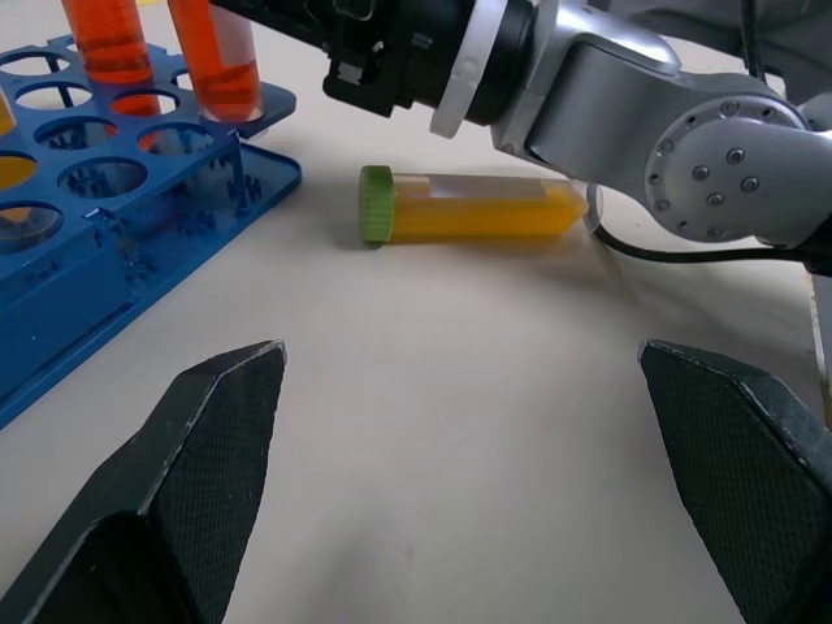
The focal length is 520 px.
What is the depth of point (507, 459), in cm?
16.9
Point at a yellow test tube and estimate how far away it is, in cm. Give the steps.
Position in the image: (468, 209)
Opposite edges: (359, 206), (585, 206)
Apparent size = 585 - 359 = 226 px
Physical size ~ 10.9 cm
Depth = focal length * physical size / apparent size = 520 * 10.9 / 226 = 25.1 cm
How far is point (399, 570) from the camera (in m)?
0.14
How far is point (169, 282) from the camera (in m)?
0.21
